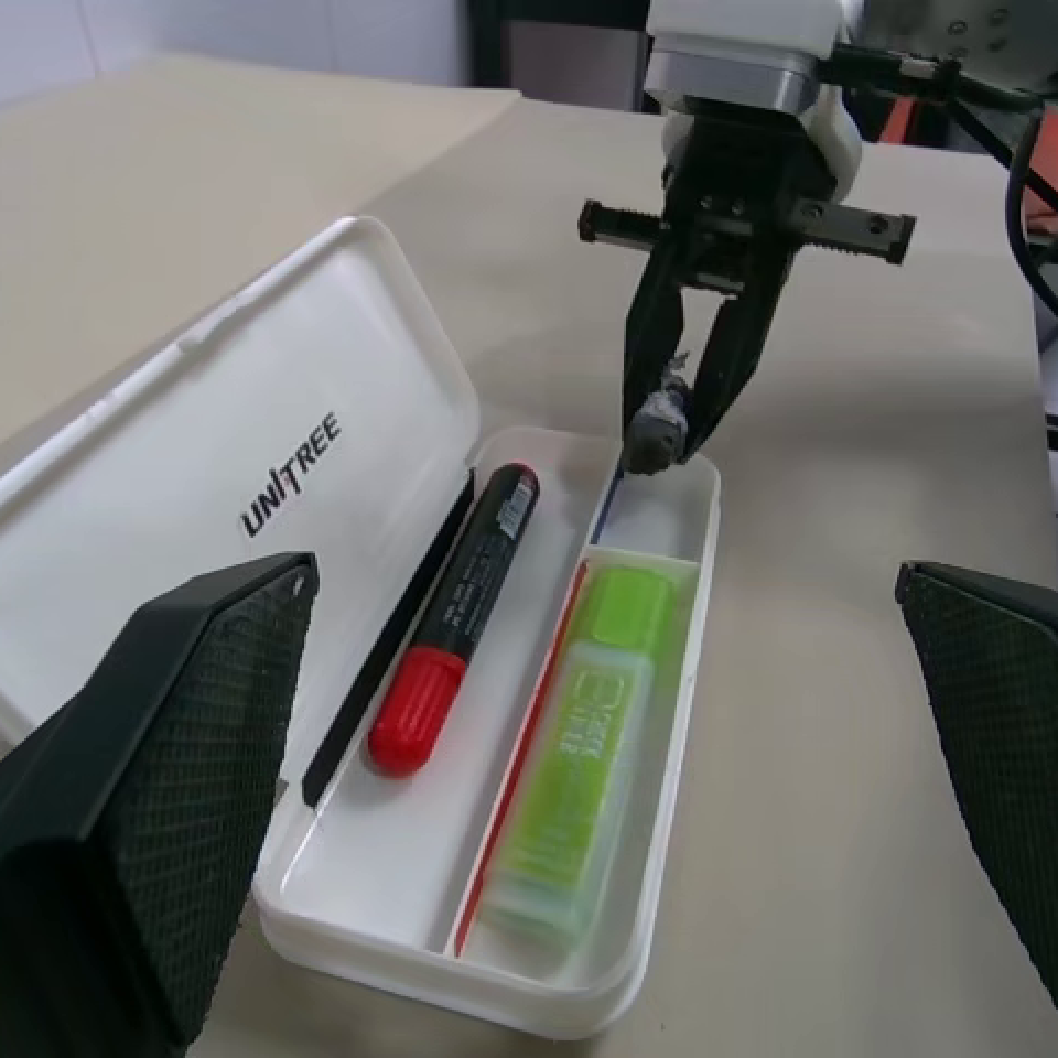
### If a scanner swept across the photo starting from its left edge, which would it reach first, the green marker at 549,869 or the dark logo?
The dark logo

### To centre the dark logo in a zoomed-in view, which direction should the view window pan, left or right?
Left

